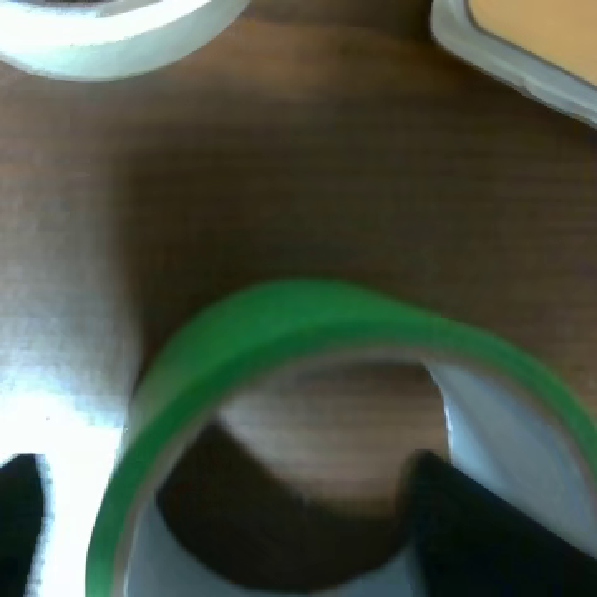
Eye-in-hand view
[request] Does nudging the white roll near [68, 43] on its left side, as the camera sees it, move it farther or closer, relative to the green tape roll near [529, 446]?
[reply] Closer.
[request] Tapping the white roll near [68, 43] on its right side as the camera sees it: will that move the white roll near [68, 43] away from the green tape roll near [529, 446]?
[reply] Yes.
